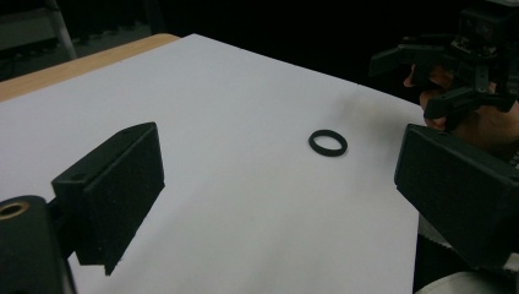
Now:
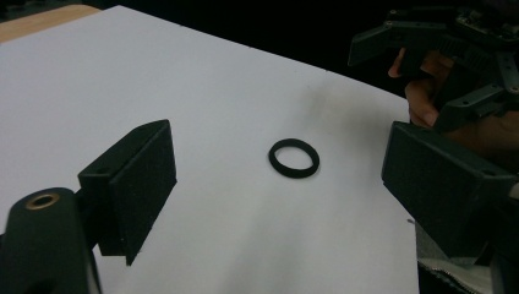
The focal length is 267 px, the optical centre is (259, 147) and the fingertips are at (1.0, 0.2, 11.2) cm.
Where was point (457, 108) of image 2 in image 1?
[437, 101]
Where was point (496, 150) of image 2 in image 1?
[495, 145]
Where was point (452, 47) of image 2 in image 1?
[449, 63]
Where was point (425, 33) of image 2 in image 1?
[428, 53]
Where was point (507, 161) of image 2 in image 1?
[505, 155]
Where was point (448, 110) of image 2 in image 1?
[433, 103]
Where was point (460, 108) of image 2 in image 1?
[440, 101]
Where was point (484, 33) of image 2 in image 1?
[468, 53]
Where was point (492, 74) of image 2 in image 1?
[472, 81]
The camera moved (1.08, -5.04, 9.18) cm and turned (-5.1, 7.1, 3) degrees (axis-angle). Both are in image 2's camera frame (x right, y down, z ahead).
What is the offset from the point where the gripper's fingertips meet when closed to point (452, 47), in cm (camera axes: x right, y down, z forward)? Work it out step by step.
Match in image 1: (449, 63)
Lens distortion: small
With the camera's turn undone = (449, 63) rotated by (5.1, -7.1, -3) degrees = (403, 35)
Disparity in x = 403 - 452 = -49 px
Pixels from centre = 403 - 259 = 144 px
Depth = (focal length × move right - pixels from centre × move ahead) / disparity = (267 × 1.08 - 144 × 9.18) / (-49) = (288.36 - 1321.92) / (-49) = -1033.56 / (-49) = 21.1 cm
Right of the camera ≈ 15.5 cm
Down from the camera ≈ -8.0 cm
Offset = (right, down, depth) - fingertips = (15.5, -8.0, 21.1) - (1.0, 0.2, 11.2) = (14.5, -8.2, 9.9) cm
Between the fingers? no
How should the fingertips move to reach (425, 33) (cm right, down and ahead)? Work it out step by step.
Match in image 1: (428, 53)
Lens distortion: small
With the camera's turn undone = (428, 53) rotated by (5.1, -7.1, -3) degrees = (384, 25)
Disparity in x = 384 - 425 = -41 px
Pixels from centre = 384 - 259 = 125 px
Depth = (focal length × move right - pixels from centre × move ahead) / disparity = (267 × 1.08 - 125 × 9.18) / (-41) = (288.36 - 1147.5) / (-41) = -859.14 / (-41) = 21.0 cm
Right of the camera ≈ 13.2 cm
Down from the camera ≈ -9.1 cm
Offset = (right, down, depth) - fingertips = (13.2, -9.1, 21.0) - (1.0, 0.2, 11.2) = (12.2, -9.3, 9.8) cm
Between the fingers? no
